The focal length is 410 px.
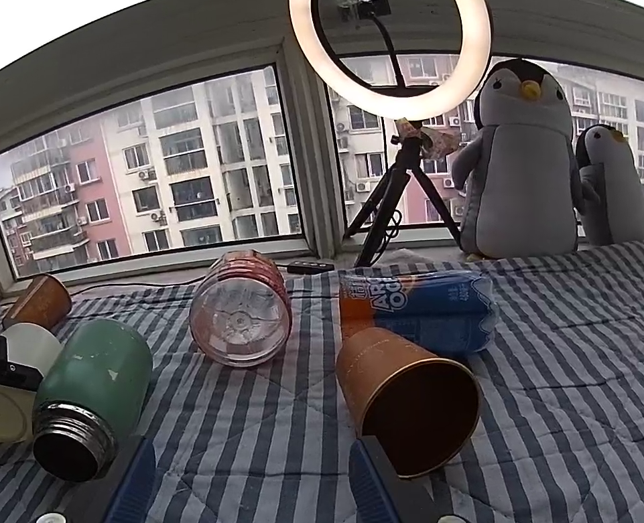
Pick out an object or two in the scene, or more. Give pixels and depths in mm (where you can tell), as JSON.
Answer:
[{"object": "ring light", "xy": [389, 19]}, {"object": "copper cup", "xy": [409, 394], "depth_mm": 231}, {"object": "blue-orange packet", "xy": [416, 307], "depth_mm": 303}, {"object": "pink jar", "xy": [242, 314], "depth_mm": 328}]

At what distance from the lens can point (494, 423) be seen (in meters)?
0.238

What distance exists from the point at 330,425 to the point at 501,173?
424 mm

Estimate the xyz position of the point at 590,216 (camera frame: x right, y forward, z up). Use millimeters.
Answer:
(412, 533, 87)

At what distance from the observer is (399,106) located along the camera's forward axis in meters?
0.472

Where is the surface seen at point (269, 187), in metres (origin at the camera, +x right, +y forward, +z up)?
(-0.083, 0.668, 0.123)

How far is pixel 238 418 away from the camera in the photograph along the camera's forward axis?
270 mm

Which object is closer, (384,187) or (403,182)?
(403,182)

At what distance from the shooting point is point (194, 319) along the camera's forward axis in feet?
1.074

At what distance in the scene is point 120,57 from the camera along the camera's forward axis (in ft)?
1.748

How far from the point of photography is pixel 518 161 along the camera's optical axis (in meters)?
0.503

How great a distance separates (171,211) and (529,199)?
1.861ft

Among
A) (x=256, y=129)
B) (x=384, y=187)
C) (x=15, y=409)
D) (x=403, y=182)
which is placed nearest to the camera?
(x=15, y=409)

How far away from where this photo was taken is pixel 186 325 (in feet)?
1.385

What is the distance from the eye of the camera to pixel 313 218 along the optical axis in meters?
0.633

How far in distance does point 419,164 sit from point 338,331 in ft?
0.872

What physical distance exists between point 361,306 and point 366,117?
0.397 meters

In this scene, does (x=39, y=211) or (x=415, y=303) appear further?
(x=39, y=211)
